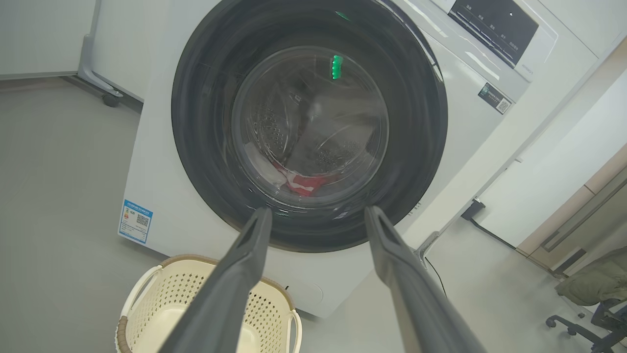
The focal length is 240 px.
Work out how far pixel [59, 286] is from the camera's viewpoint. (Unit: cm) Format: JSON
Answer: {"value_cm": 42.4}
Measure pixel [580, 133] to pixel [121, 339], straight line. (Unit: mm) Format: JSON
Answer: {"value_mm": 3907}
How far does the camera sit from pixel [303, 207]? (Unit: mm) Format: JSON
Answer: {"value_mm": 487}
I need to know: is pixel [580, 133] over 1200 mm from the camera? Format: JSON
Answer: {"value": true}
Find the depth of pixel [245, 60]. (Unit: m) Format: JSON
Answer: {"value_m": 0.377}
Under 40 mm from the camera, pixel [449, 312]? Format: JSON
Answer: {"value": false}
